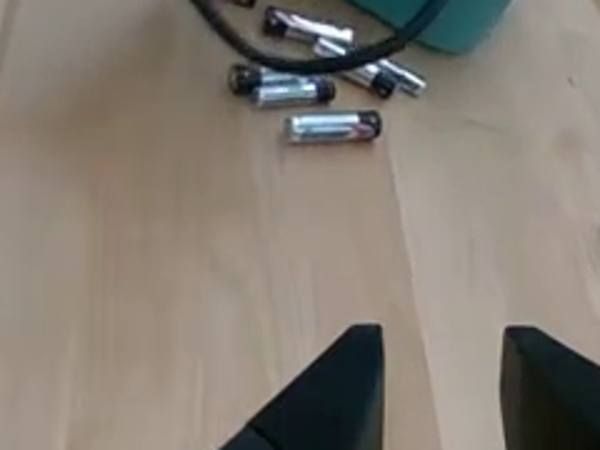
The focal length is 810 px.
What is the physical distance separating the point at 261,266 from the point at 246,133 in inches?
3.03

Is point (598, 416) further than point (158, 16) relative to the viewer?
No

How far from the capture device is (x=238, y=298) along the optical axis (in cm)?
33.9

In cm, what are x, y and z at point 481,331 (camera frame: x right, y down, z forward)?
(8.2, 4.8, 35.9)

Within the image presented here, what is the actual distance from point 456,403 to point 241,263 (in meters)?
0.108

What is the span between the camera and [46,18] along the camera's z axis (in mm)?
408

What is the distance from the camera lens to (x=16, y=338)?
1.001ft

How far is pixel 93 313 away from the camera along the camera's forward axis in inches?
12.56

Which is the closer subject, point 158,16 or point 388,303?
point 388,303

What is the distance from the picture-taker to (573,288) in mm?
389

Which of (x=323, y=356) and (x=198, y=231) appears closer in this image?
(x=323, y=356)

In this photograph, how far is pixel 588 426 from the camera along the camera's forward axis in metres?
0.073

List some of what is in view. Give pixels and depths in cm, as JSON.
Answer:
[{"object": "batteries", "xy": [293, 91], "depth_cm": 41.3}]

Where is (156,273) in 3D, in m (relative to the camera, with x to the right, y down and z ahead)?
(-0.058, 0.020, 0.336)

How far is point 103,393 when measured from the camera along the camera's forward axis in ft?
0.986

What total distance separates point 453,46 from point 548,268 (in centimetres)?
15.0

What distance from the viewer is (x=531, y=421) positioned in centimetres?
8.9

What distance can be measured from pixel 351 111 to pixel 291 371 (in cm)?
14.8
